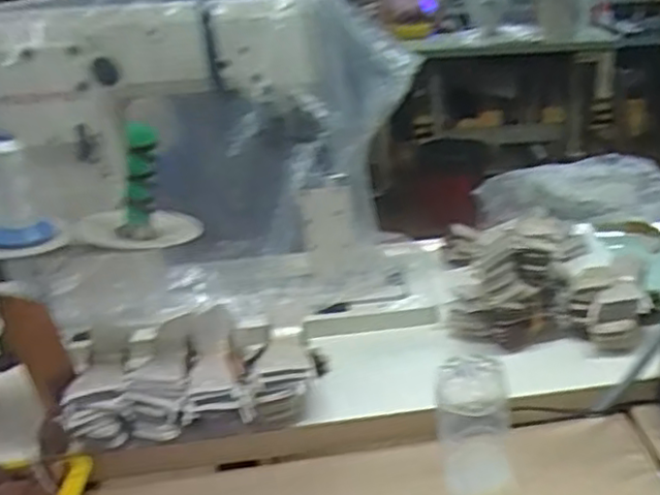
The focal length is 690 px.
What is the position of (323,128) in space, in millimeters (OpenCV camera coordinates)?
(0, -159, 1005)

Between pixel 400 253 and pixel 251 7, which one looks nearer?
pixel 251 7

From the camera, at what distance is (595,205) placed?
1.509 m

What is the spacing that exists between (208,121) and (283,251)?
20.7 centimetres

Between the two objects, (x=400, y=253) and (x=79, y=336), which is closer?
(x=79, y=336)

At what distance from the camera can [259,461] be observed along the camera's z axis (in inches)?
32.12

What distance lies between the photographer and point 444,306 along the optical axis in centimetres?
96.6

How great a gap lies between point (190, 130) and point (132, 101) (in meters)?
0.079

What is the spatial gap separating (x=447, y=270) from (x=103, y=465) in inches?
23.45

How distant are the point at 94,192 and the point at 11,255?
0.203 metres

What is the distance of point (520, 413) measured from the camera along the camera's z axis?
31.48 inches

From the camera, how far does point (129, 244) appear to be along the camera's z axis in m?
0.840

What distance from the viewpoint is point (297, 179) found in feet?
3.490

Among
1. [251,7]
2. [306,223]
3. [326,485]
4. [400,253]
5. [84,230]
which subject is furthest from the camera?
[400,253]

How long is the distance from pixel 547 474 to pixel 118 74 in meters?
0.735

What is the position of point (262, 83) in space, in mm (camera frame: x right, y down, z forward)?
(-78, -211, 991)

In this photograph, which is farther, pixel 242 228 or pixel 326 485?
pixel 242 228

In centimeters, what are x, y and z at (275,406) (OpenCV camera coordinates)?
(-6.0, 18.4, 80.1)

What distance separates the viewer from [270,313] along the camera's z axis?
111.2cm

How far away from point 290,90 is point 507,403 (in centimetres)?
49.9

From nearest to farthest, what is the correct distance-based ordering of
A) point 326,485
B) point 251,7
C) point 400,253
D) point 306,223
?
point 326,485, point 251,7, point 306,223, point 400,253

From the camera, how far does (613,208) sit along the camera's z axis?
1517 millimetres

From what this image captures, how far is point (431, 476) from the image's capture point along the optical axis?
0.734 metres
